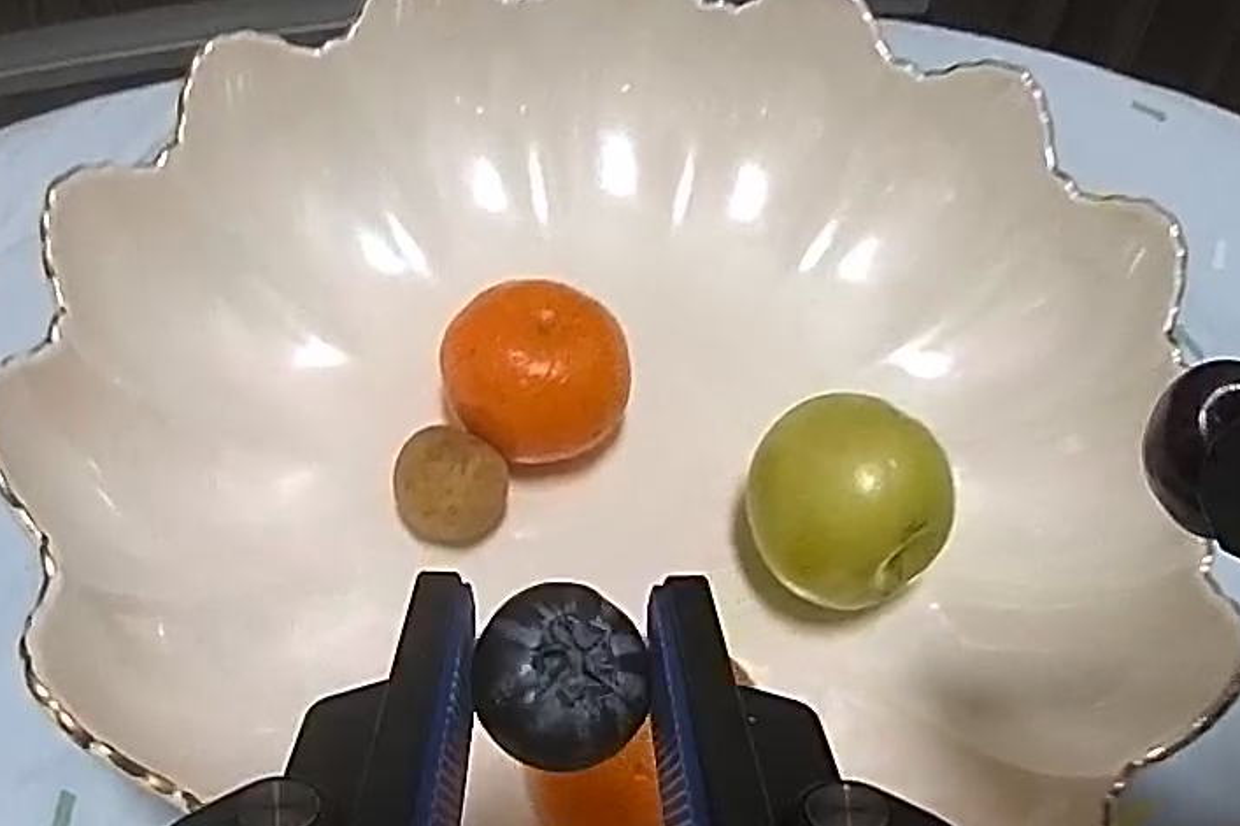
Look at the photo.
Determine the physical width of the green apple. In cm, please. Digits only.

4.6

Say which is more distant from the camera: the blueberry or the scalloped white bowl.

scalloped white bowl

